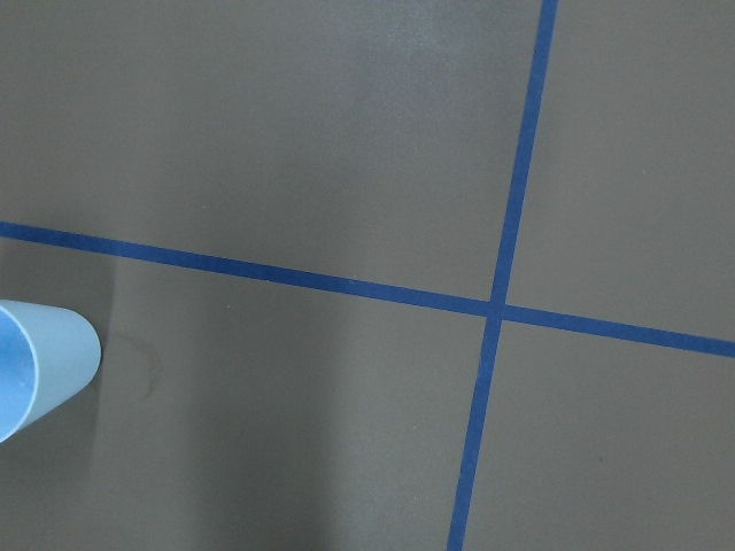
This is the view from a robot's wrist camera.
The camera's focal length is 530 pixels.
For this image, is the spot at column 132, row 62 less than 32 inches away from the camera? Yes
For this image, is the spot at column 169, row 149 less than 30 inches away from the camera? Yes
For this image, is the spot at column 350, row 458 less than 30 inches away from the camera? Yes
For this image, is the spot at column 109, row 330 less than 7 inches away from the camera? No
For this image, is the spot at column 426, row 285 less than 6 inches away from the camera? No
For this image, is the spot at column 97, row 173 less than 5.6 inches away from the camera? No
